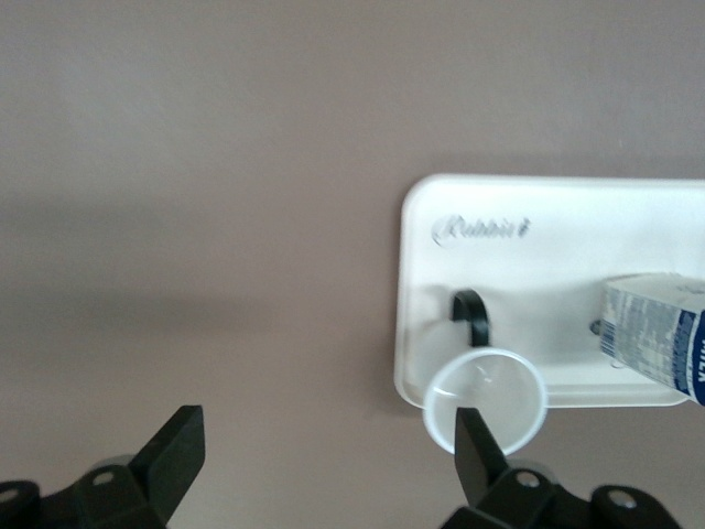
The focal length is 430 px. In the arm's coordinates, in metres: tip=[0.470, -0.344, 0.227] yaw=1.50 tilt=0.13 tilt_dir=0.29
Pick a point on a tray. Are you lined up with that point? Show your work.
Tray: pixel (551, 211)
Spot straight below the gripper: (333, 285)
Error right in the picture ≈ 0.198 m
Error up in the picture ≈ 0.064 m
Picture right, in the arm's axes = (cos(yaw), sin(yaw)) = (cos(1.50), sin(1.50)) = (0.071, 0.997)
Picture up, in the arm's axes = (-sin(yaw), cos(yaw)) = (-0.997, 0.071)
Move = error right × picture right + error up × picture up = 0.198 × (0.071, 0.997) + 0.064 × (-0.997, 0.071) = (-0.050, 0.202) m
Goal = tip + move = (0.470, -0.344) + (-0.050, 0.202) = (0.420, -0.142) m
Length of the move = √((-0.050)² + 0.202²) = 0.208 m
Lined up (within 0.02 m)? 0.208 ≥ 0.02, so no
